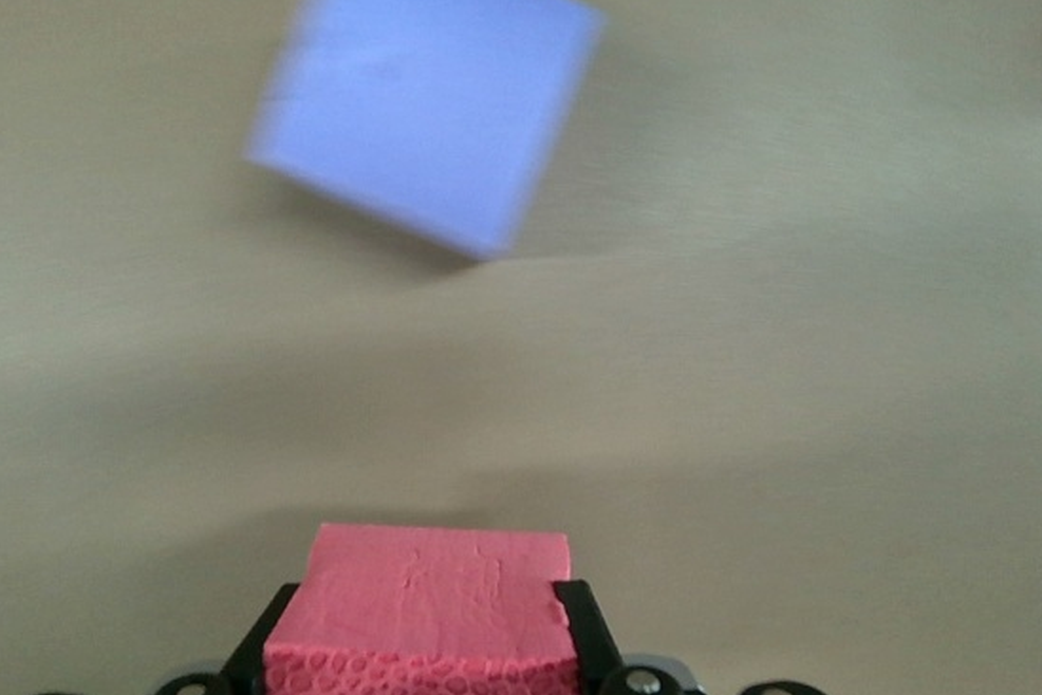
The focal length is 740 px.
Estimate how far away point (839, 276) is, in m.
0.228
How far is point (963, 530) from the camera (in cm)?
23.4
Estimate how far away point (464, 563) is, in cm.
15.8
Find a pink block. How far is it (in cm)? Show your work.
Location: (422, 656)
Endpoints: (266, 661), (576, 661)
Apparent size = 576 - 266 = 310 px
True size ≈ 5.3 cm
Distance = focal length × true size / apparent size = 740 × 5.3 / 310 = 12.7 cm
